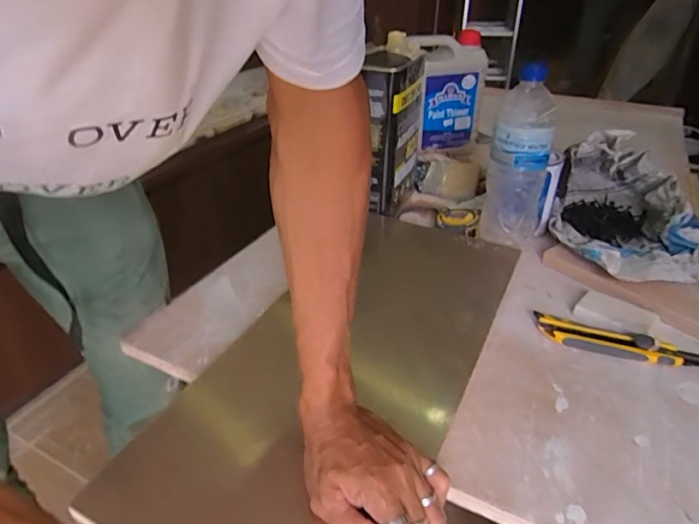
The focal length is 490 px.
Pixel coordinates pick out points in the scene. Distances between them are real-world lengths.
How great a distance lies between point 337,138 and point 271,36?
0.083m

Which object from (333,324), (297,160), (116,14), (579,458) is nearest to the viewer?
(116,14)

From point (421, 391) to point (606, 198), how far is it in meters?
0.548

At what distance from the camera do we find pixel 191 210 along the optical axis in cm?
75.8

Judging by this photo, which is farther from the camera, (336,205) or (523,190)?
(523,190)

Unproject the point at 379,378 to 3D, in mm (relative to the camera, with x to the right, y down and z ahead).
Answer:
(31, 124, 525)

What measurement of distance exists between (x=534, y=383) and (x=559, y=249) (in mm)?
259

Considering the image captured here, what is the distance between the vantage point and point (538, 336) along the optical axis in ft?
1.919

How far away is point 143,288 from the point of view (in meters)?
0.575

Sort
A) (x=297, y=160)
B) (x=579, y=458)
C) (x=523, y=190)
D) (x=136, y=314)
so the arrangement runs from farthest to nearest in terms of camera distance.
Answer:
(x=523, y=190)
(x=136, y=314)
(x=579, y=458)
(x=297, y=160)

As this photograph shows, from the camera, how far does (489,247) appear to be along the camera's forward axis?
714mm

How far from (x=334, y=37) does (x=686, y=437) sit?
0.474 metres

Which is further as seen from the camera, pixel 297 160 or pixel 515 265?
pixel 515 265

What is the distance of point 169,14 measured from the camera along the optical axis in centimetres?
21.9

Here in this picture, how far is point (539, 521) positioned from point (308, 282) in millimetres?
266

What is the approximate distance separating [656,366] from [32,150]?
600mm

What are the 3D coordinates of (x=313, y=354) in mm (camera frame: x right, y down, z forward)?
(-29, 73, 392)

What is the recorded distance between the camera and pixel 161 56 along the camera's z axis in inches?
9.24

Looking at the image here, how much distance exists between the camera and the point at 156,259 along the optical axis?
1.948 feet

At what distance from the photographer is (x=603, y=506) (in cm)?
41.0

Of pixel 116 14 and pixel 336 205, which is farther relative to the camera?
pixel 336 205

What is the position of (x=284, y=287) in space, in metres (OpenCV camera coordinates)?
(-0.086, 0.033, 0.651)

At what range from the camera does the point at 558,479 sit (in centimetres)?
42.8
